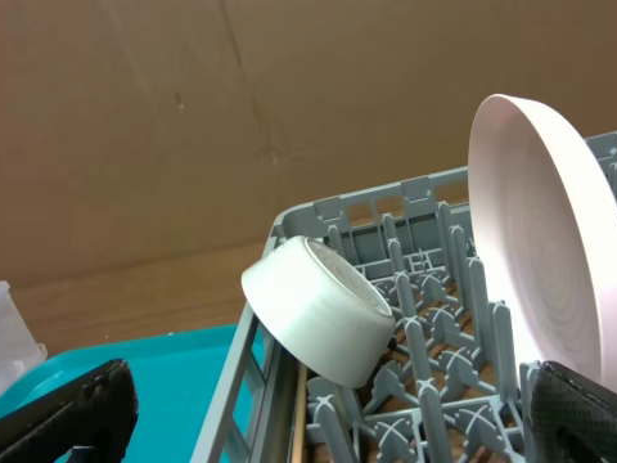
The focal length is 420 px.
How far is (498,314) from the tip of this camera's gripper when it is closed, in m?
0.176

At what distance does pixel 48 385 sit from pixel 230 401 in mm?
338

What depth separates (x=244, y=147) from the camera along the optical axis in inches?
23.66

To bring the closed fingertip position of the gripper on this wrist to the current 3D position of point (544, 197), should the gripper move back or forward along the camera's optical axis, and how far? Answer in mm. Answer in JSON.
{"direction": "forward", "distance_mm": 124}

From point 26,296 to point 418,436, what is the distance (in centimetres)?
71.8

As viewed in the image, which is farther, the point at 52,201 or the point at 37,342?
the point at 52,201

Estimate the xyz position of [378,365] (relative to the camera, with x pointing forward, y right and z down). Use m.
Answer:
(0.339, 0.058, 0.110)

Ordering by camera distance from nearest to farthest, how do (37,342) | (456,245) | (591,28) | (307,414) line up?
(307,414)
(456,245)
(591,28)
(37,342)

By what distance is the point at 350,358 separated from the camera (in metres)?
0.247

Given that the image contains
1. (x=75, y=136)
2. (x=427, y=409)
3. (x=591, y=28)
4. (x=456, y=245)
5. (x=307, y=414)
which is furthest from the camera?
(x=75, y=136)

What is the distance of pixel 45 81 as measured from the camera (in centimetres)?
59.6

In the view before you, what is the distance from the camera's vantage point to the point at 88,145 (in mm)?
631

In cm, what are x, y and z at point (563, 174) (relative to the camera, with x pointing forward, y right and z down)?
(15.1, 9.6, -2.2)

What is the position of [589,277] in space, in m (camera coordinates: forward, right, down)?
(0.147, 0.103, 0.017)

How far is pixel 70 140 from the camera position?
2.070 feet

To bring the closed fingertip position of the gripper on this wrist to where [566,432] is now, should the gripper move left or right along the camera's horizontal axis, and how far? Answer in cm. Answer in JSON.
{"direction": "right", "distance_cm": 4.6}

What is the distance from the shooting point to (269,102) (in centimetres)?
56.9

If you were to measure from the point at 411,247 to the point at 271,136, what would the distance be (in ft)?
0.858

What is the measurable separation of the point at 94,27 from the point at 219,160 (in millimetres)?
229

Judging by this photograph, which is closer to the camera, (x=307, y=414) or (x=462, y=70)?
(x=307, y=414)

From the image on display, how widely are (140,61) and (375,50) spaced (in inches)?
12.31

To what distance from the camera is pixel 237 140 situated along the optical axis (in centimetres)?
59.8

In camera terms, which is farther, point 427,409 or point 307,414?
point 307,414

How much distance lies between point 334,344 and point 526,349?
0.413 ft

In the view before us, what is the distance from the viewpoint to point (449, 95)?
0.535m

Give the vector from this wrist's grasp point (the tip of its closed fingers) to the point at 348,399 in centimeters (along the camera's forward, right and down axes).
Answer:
(18.1, 2.2, 7.7)

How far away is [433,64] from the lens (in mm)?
522
